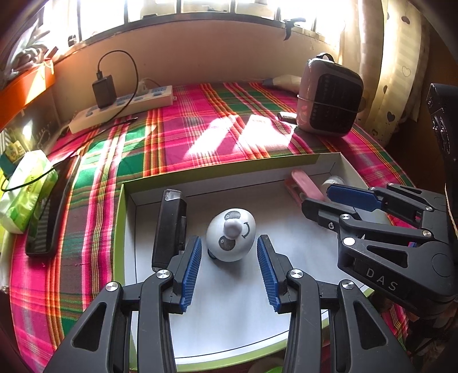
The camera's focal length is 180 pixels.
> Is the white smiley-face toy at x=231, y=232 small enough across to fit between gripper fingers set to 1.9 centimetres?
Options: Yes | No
No
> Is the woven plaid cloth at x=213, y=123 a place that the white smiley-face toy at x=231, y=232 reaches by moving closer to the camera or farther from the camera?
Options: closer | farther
farther
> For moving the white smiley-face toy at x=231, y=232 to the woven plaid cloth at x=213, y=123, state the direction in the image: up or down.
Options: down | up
up
